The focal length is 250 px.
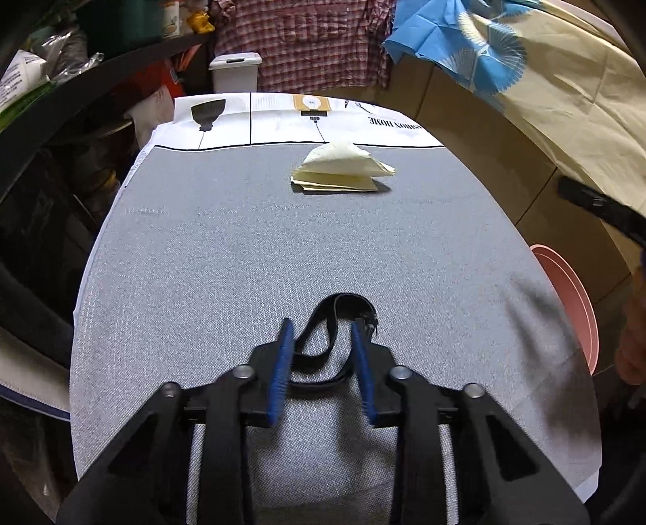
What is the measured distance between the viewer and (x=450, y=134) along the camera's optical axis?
68.0 cm

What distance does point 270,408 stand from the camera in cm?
6.5

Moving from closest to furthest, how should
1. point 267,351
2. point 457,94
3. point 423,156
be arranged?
point 267,351 < point 423,156 < point 457,94

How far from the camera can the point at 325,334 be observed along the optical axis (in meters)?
0.152

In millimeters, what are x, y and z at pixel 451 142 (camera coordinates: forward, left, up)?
(691, -432, 408)

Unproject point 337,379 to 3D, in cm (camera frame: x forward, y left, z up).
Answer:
(12.9, -0.8, -6.5)

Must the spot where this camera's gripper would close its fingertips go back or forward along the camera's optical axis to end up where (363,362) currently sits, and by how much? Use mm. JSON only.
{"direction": "back", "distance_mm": 44}

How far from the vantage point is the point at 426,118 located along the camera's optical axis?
0.771m

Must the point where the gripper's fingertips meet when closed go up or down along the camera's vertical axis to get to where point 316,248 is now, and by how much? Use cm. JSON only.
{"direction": "up", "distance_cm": 4.6}

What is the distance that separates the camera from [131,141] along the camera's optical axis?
34.2cm

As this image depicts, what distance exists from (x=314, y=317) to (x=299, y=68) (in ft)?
3.773

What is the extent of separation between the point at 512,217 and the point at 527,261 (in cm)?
42.4

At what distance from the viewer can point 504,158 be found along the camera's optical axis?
1.628ft

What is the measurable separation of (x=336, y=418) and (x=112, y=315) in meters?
0.159

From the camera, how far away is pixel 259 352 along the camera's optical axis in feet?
0.303

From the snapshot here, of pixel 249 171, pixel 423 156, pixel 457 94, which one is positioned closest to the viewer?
pixel 249 171

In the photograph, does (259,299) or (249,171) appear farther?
(249,171)

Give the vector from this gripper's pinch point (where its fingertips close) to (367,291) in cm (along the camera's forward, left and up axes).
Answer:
(4.5, -3.2, 1.4)

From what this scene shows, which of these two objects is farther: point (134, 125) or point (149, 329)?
point (134, 125)

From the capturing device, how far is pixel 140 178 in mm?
196

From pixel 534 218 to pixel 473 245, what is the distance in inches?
17.40

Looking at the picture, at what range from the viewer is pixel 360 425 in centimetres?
12.0

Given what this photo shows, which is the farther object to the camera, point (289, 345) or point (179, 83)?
point (179, 83)

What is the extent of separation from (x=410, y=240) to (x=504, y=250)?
12.3 cm

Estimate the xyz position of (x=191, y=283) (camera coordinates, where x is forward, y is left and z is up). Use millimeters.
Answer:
(155, 92, -14)

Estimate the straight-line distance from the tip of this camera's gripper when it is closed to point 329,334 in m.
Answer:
0.023

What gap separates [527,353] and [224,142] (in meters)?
0.404
